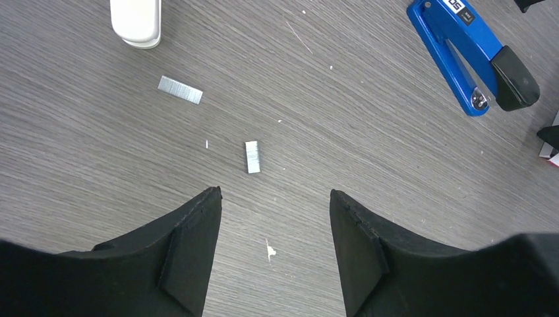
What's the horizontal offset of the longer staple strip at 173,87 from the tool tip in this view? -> Roughly 85 mm left for the longer staple strip at 173,87.
